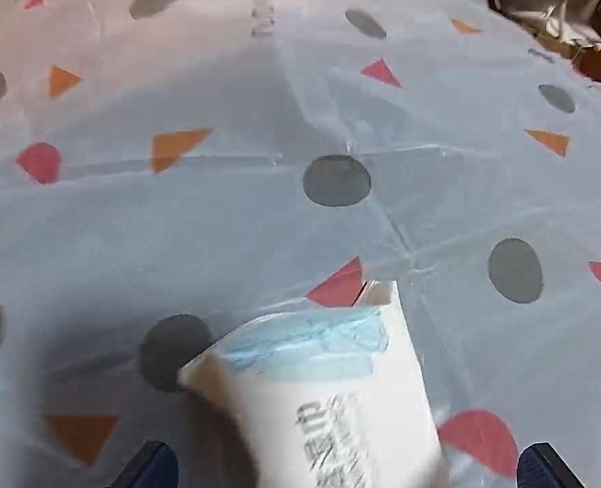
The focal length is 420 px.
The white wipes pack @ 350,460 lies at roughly 11.1 cm from the camera.
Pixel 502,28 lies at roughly 32.0 cm from the camera.
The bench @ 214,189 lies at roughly 19.0 cm from the camera.
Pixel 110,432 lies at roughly 13.6 cm from the camera.
